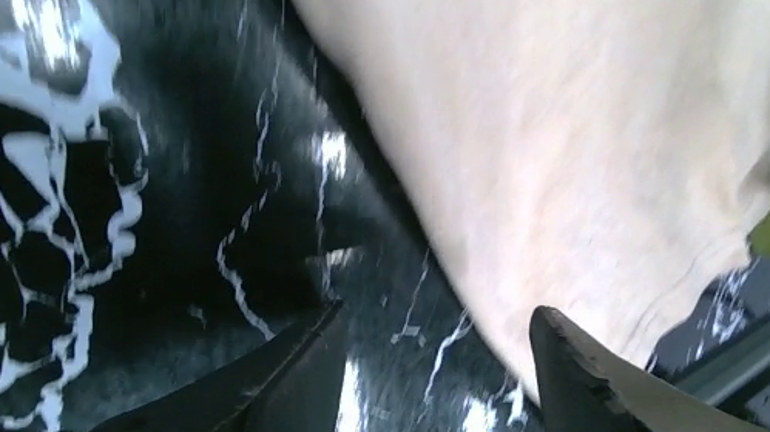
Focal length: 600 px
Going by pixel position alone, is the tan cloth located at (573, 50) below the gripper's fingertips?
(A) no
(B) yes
(A)
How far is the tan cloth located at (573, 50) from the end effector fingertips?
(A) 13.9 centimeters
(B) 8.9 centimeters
(B)
